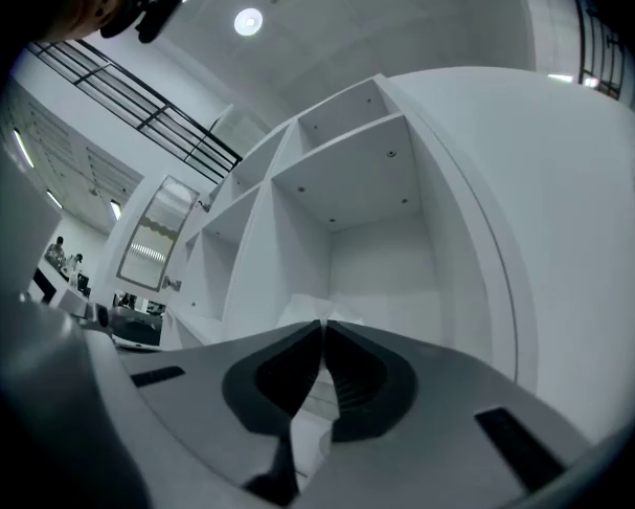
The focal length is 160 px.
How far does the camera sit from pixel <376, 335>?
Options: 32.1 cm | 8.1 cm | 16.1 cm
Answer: 8.1 cm
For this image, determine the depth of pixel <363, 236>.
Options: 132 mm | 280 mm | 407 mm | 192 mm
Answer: 407 mm
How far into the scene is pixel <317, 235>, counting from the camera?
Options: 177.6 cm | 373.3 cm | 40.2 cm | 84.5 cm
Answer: 40.2 cm
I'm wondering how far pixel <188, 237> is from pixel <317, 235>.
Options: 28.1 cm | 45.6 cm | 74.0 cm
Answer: 74.0 cm
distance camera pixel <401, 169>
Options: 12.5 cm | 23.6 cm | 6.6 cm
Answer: 23.6 cm
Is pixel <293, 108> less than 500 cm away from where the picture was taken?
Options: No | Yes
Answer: Yes
